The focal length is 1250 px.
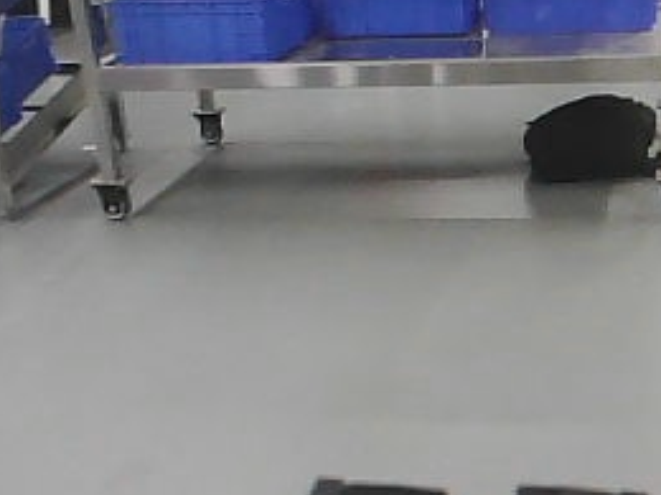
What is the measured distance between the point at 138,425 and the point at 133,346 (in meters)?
0.329

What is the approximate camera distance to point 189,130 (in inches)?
152.40

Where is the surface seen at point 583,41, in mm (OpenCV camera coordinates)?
(610, -499, 3011)

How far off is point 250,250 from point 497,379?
2.862ft

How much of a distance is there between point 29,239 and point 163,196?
0.389m

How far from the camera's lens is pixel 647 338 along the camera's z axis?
2.294 metres

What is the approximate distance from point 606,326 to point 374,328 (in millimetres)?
449

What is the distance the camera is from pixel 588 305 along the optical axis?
2452 mm

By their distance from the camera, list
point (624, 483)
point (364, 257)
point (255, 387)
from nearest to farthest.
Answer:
point (624, 483) < point (255, 387) < point (364, 257)

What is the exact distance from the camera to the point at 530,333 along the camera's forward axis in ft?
7.760

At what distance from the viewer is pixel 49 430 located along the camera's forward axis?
2159mm

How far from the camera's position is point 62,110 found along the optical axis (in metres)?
3.541

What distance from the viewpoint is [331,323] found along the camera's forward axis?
8.131 ft

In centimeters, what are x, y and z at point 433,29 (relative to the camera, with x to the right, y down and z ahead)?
(25.9, -55.0, 316.2)

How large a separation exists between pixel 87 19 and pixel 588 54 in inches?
46.46

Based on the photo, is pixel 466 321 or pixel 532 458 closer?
pixel 532 458

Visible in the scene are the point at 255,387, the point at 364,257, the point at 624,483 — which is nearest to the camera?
the point at 624,483

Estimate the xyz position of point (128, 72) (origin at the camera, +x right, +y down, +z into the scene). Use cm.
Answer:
(-48.0, -41.9, 308.1)

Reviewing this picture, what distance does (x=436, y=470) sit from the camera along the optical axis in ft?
6.361

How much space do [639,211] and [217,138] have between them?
54.61 inches

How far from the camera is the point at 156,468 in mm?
2019

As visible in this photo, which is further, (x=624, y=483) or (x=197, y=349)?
(x=197, y=349)
